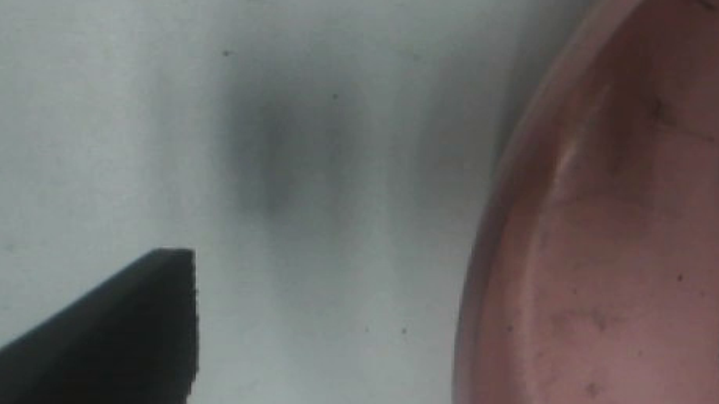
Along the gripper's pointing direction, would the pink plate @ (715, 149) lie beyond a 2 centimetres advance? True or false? true
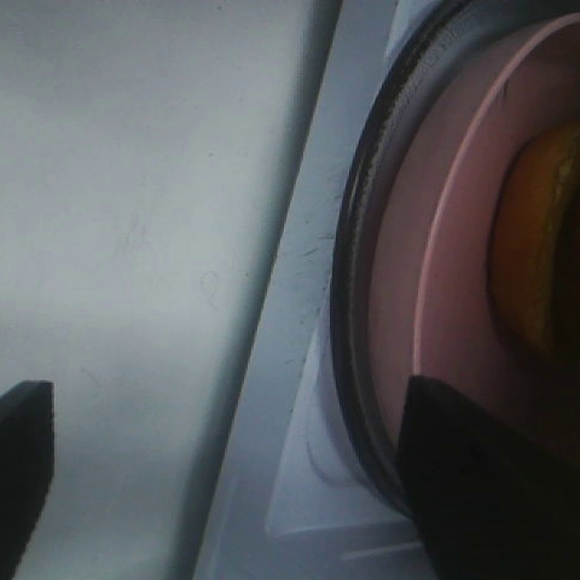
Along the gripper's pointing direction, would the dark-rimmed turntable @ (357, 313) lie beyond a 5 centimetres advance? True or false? true
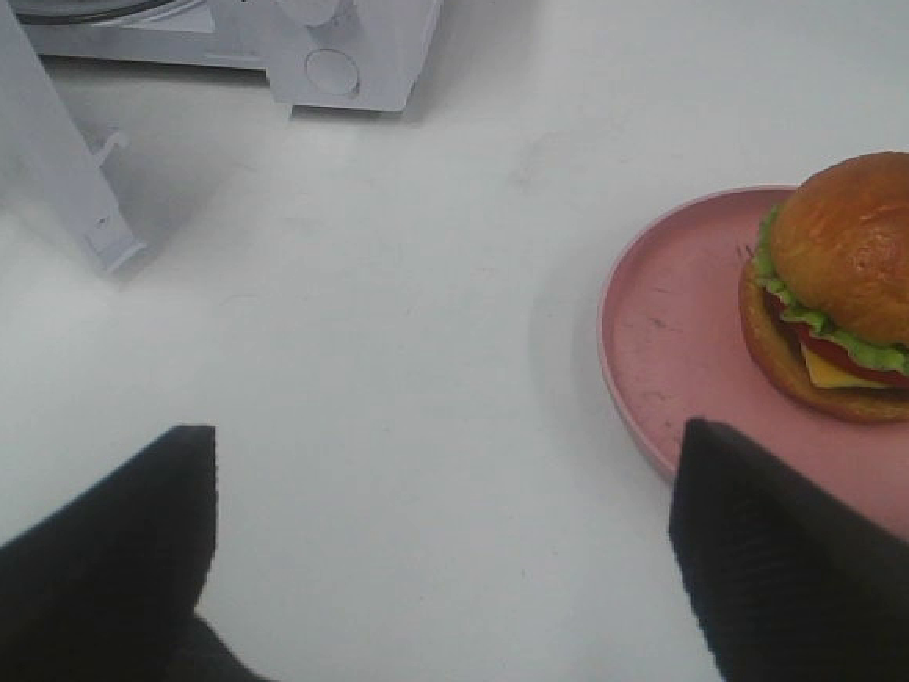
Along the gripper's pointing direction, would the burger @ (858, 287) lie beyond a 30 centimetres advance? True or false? false
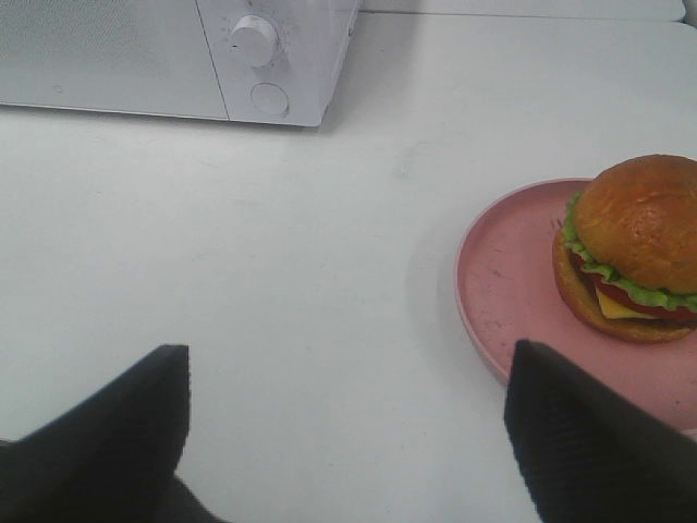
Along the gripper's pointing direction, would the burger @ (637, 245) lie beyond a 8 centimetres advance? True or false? true
